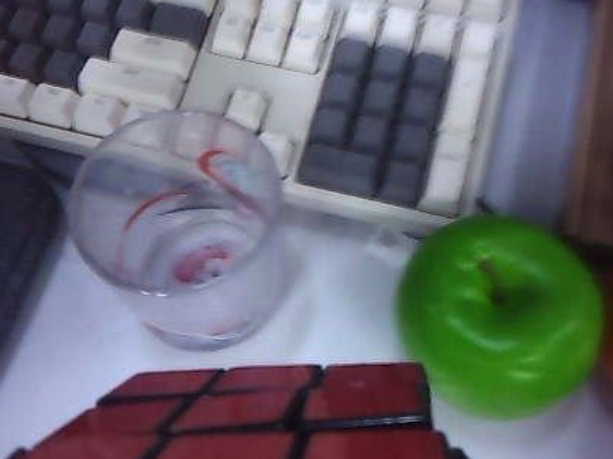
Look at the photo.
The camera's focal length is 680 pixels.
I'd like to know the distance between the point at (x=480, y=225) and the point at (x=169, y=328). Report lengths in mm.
133
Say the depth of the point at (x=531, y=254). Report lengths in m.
0.262
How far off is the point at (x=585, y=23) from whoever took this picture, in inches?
15.2
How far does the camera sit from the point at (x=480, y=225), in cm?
27.3
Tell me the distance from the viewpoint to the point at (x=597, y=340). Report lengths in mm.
259
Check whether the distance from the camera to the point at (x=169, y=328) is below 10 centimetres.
No
